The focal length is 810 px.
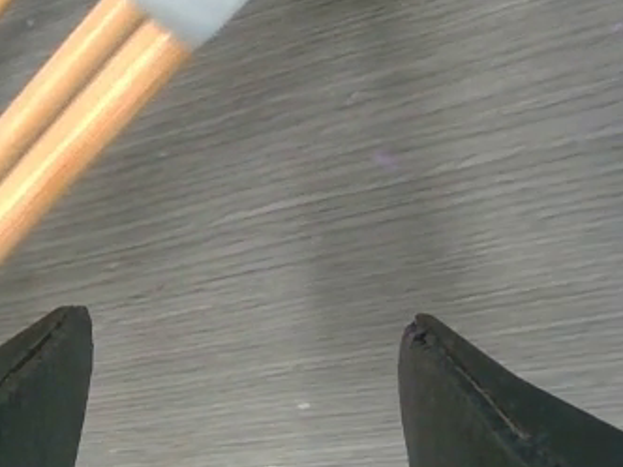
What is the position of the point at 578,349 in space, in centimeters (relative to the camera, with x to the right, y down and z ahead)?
(7.9, 3.4, 24.6)

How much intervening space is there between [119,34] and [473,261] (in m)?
0.133

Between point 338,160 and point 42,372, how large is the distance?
170 mm

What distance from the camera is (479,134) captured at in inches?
10.13

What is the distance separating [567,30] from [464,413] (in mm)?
176

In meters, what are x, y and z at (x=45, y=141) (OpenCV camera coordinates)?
(-0.069, -0.024, 0.206)

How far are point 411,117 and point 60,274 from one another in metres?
0.145

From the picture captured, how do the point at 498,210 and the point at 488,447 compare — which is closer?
the point at 488,447

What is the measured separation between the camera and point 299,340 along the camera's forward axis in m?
0.274

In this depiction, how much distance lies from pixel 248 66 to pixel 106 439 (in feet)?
0.481

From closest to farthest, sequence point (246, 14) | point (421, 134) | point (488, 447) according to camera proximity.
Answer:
point (488, 447) → point (421, 134) → point (246, 14)

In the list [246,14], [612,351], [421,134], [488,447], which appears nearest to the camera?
[488,447]

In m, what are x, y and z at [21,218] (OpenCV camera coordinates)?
(-0.077, -0.004, 0.211)

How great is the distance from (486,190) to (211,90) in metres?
0.103

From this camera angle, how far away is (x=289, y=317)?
276mm

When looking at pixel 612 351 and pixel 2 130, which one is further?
pixel 2 130

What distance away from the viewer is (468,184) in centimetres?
25.8

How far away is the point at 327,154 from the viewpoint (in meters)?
0.273

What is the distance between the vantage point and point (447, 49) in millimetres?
261

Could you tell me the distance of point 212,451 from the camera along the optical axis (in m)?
0.284

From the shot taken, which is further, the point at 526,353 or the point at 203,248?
the point at 203,248

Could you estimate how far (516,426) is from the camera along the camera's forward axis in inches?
3.67

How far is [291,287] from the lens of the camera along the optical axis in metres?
0.276
